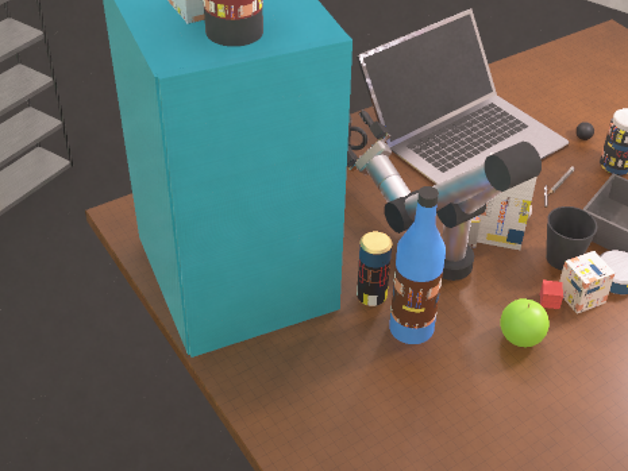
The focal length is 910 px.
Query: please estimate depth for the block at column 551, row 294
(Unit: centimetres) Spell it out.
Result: one hundred fifty-five centimetres
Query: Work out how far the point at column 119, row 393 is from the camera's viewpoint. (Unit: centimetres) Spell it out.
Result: two hundred fifty-four centimetres
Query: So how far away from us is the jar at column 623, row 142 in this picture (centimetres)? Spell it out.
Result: one hundred seventy-seven centimetres
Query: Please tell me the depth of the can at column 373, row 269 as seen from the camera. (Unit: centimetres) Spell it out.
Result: one hundred fifty centimetres
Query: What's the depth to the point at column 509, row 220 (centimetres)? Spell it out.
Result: one hundred sixty-three centimetres
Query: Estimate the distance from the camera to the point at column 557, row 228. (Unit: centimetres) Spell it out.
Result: one hundred sixty-five centimetres
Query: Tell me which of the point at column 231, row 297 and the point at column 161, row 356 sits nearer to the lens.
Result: the point at column 231, row 297
